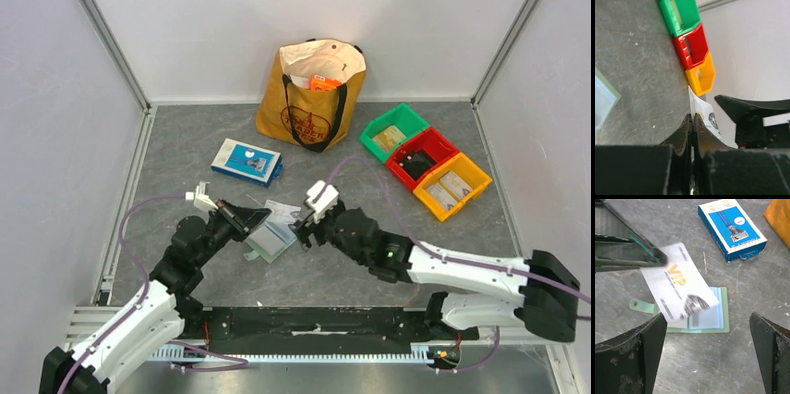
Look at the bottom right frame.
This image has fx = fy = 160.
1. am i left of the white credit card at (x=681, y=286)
No
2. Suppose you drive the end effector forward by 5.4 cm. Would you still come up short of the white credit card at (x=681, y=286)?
No
